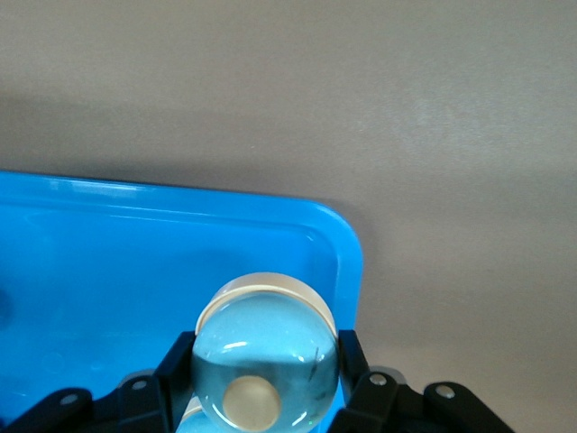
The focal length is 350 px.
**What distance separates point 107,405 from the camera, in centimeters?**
About 10.9 centimeters.

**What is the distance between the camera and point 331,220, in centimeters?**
18.5 centimeters, roughly.

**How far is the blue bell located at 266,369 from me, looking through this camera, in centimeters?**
Depth: 11.7 centimeters.

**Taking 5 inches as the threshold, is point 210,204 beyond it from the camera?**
Yes.

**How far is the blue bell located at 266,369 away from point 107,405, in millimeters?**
About 51 millimeters apart.

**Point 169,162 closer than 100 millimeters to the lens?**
No.

